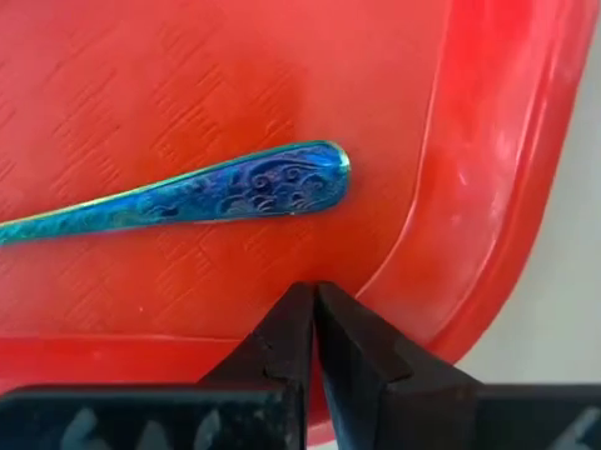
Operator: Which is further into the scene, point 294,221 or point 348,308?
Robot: point 294,221
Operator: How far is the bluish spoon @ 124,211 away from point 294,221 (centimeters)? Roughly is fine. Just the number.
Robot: 4
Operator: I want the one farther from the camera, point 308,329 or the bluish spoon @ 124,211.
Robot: bluish spoon @ 124,211
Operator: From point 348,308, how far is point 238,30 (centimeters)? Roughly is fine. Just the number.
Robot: 7
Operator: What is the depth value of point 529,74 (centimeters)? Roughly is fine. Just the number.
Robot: 10
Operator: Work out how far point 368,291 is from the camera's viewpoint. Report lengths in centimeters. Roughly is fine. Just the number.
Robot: 12
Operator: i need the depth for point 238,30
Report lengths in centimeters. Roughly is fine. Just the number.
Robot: 10
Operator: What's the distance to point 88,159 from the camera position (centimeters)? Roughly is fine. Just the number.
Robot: 10
